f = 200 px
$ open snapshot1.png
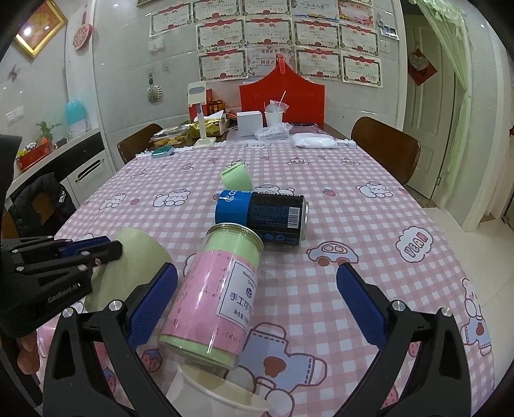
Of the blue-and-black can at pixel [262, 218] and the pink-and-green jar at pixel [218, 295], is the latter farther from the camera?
No.

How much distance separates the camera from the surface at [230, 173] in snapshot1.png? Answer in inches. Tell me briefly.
Depth: 13.3 inches.

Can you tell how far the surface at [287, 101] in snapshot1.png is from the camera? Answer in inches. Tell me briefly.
I'd say 32.9 inches.

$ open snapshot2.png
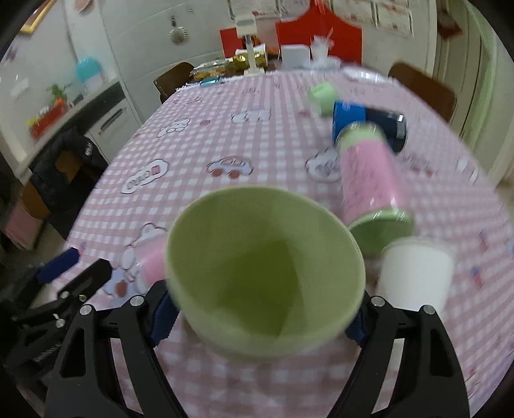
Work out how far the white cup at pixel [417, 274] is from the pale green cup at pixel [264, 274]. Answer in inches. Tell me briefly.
About 4.1 inches apart.

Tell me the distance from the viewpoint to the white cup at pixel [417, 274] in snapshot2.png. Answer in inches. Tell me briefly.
Looks like 3.5 inches.

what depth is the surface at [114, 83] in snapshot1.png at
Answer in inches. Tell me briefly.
About 34.7 inches from the camera.

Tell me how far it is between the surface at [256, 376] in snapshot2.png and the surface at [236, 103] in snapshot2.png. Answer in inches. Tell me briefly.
Approximately 19.1 inches.

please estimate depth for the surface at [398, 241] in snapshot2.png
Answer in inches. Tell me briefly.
About 4.4 inches.

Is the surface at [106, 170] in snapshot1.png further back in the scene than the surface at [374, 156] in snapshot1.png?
Yes.

